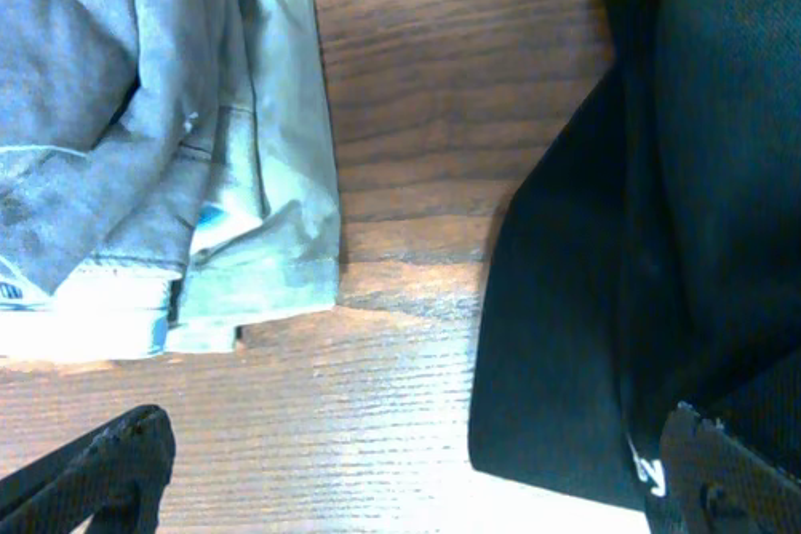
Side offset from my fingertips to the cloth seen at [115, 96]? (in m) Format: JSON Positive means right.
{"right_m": -0.075}
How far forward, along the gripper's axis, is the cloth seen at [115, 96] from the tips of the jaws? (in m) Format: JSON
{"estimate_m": 0.061}
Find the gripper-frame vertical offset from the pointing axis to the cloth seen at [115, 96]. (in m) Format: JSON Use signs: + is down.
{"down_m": -0.049}
